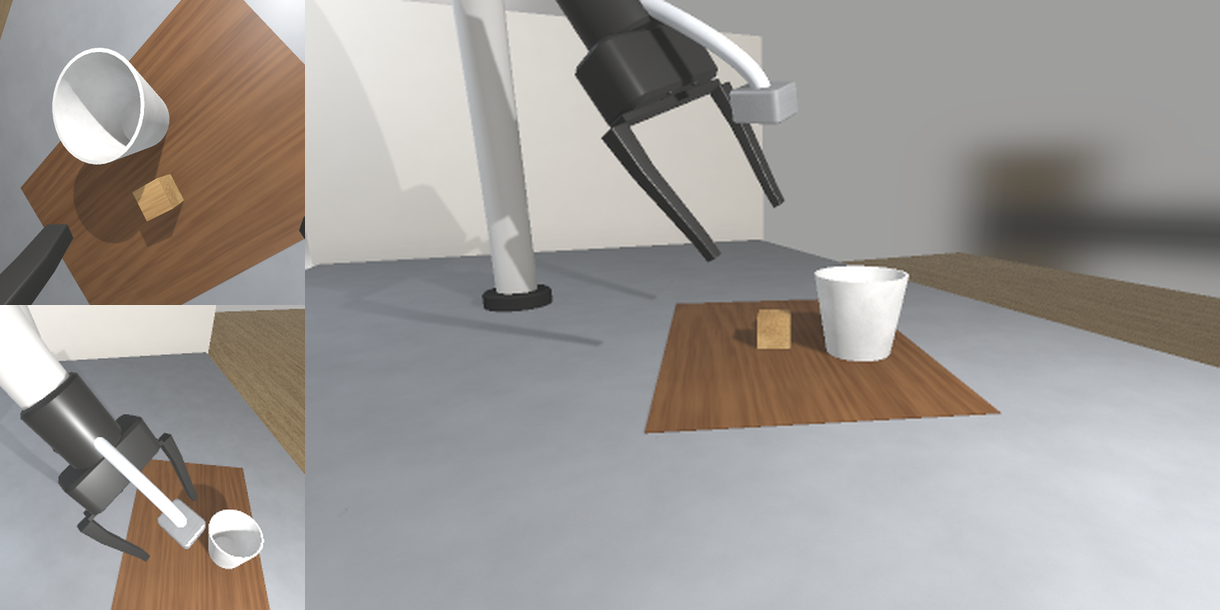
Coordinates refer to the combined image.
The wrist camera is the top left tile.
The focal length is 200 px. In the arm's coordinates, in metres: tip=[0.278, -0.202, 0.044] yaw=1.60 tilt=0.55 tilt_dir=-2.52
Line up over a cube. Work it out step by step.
Cube: at (158, 197)
Spot straight below the gripper: (223, 182)
Error right in the image: about -0.060 m
Error up in the image: about -0.009 m
Image right, in the arm's axes = (cos(yaw), sin(yaw)) = (cos(1.60), sin(1.60)) = (-0.029, 1.000)
Image up, in the arm's axes = (-sin(yaw), cos(yaw)) = (-1.000, -0.029)
Move = error right * image right + error up * image up = -0.060 * (-0.029, 1.000) + (-0.009) * (-1.000, -0.029) = (0.011, -0.060) m
New position = tip + move = (0.278, -0.202) + (0.011, -0.060) = (0.289, -0.262) m
Distance to move = sqrt(0.011^2 + (-0.060)^2) = 0.061 m
Lined up before the move (within 0.02 m)? 0.061 >= 0.02, so no
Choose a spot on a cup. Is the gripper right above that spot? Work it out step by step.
Cup: at (106, 108)
Spot straight below the gripper: (223, 182)
Error right in the image: about -0.122 m
Error up in the image: about 0.085 m
Image right, in the arm's axes = (cos(yaw), sin(yaw)) = (cos(1.60), sin(1.60)) = (-0.029, 1.000)
Image up, in the arm's axes = (-sin(yaw), cos(yaw)) = (-1.000, -0.029)
Move = error right * image right + error up * image up = -0.122 * (-0.029, 1.000) + 0.085 * (-1.000, -0.029) = (-0.081, -0.124) m
New position = tip + move = (0.278, -0.202) + (-0.081, -0.124) = (0.197, -0.326) m
Distance to move = sqrt((-0.081)^2 + (-0.124)^2) = 0.148 m
Lined up (within 0.02 m)? 0.148 >= 0.02, so no
